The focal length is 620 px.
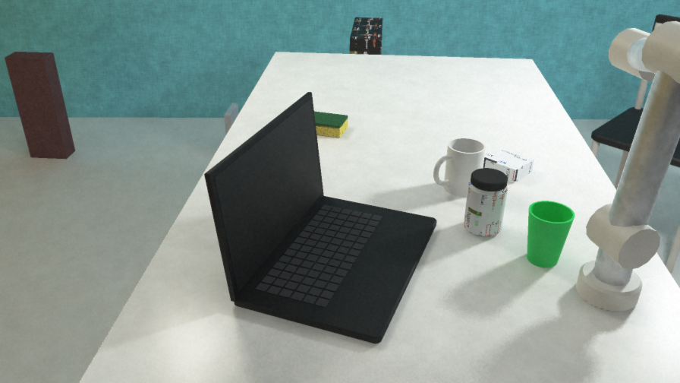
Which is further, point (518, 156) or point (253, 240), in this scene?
point (518, 156)

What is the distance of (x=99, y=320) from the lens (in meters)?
2.114

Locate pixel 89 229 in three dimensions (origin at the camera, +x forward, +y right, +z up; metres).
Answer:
(2.618, -1.067, -0.160)

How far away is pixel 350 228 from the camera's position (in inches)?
41.18

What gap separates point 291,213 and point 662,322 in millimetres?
575

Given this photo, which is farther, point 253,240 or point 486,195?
point 486,195

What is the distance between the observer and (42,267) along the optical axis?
2.376 metres

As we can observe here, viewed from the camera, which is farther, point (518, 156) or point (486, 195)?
point (518, 156)

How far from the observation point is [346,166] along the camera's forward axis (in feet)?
4.200

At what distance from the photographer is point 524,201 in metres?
1.154

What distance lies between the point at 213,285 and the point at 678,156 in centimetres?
192.4

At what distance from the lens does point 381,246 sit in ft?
3.282

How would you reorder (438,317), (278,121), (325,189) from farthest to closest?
(325,189), (278,121), (438,317)

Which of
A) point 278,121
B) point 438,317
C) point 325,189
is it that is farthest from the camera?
point 325,189

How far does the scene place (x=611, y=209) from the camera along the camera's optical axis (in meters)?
0.850

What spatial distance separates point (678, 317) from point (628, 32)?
0.440 m

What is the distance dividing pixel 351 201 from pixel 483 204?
0.243 metres

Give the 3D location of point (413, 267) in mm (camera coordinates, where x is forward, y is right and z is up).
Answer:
(952, 114, -118)

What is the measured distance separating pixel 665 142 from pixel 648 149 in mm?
20

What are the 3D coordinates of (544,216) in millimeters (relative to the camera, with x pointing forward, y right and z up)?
(987, 328, -41)

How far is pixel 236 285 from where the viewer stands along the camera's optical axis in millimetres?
877

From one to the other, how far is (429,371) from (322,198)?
17.37 inches

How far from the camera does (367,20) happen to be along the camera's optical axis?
248.1 centimetres
